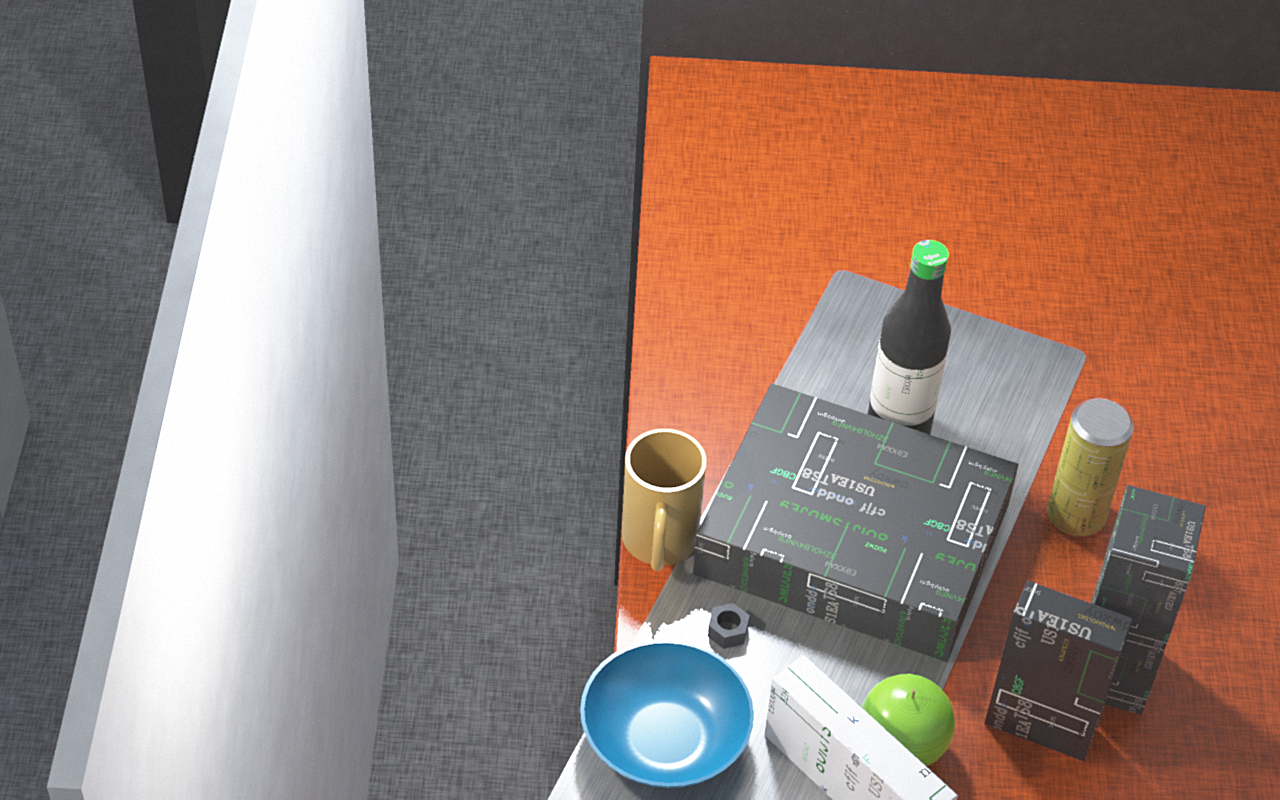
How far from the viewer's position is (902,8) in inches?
97.57

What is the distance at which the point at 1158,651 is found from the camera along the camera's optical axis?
195.7 centimetres

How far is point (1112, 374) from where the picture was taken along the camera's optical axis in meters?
2.27

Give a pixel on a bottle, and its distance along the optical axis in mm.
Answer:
(913, 345), 2093 mm

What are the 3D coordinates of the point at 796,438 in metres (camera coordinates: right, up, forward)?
(0.137, -0.034, 2.129)

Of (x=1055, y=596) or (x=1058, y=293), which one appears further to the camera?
(x=1058, y=293)

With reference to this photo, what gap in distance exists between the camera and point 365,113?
2599 millimetres

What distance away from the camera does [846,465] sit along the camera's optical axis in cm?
211.1

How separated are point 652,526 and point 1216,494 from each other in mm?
522

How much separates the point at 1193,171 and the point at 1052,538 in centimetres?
51.2

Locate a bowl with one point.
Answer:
(667, 713)

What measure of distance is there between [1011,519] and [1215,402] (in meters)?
0.25

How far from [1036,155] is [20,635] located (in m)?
1.50

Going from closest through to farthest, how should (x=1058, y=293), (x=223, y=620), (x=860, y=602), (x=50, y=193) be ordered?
1. (x=223, y=620)
2. (x=860, y=602)
3. (x=1058, y=293)
4. (x=50, y=193)

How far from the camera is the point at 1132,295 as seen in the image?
2342 mm

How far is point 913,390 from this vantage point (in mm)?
2133

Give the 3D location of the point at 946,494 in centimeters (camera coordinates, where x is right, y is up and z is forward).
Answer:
(26.5, -8.2, 209.4)

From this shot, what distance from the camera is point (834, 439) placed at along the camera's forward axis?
2130mm

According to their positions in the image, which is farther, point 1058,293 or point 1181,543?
point 1058,293
